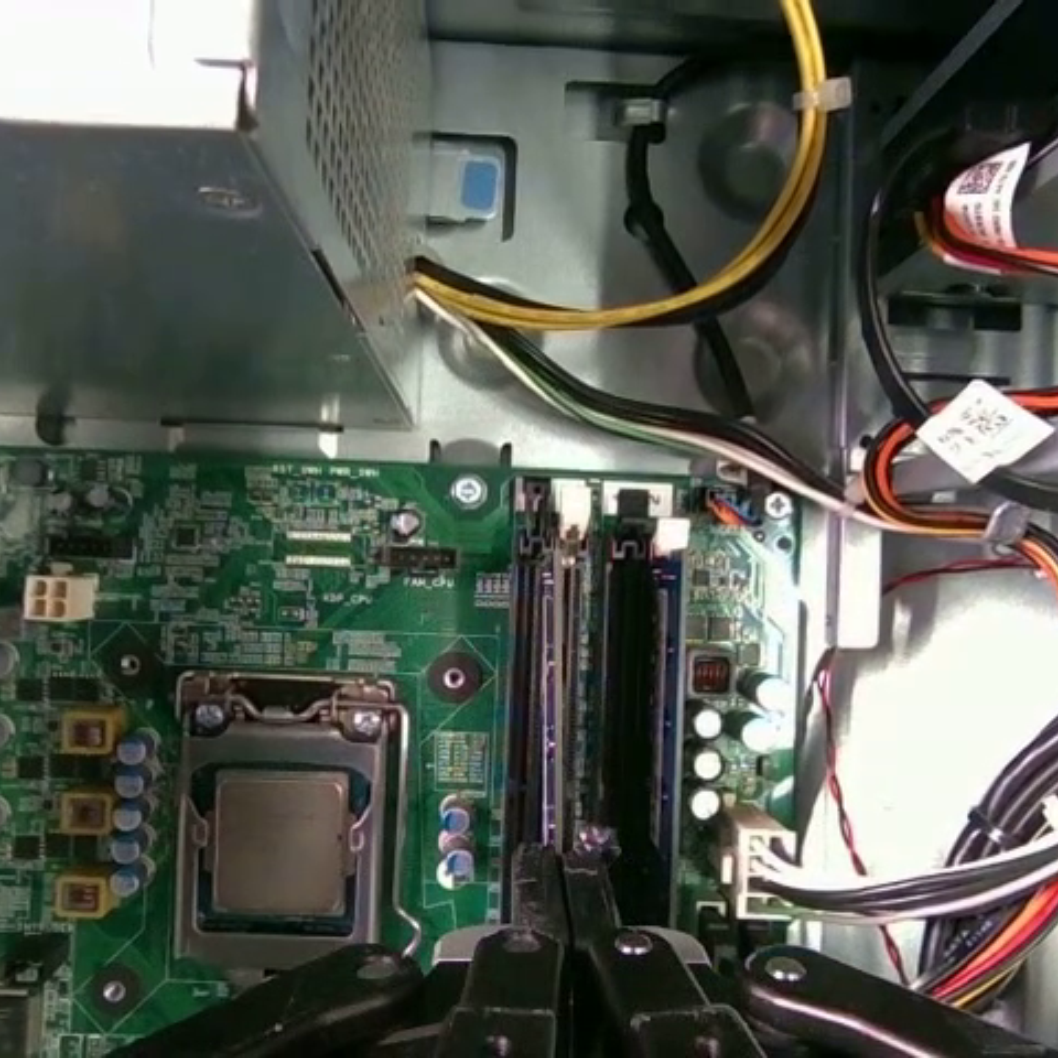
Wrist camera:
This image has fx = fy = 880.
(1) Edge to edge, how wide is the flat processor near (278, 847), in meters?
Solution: Probably around 0.030 m.
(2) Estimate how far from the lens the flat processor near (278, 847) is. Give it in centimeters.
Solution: That's 19.5 cm.
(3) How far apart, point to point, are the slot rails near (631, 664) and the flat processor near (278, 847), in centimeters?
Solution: Approximately 8.9 cm.
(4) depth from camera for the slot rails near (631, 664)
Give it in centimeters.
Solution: Approximately 19.3 cm.
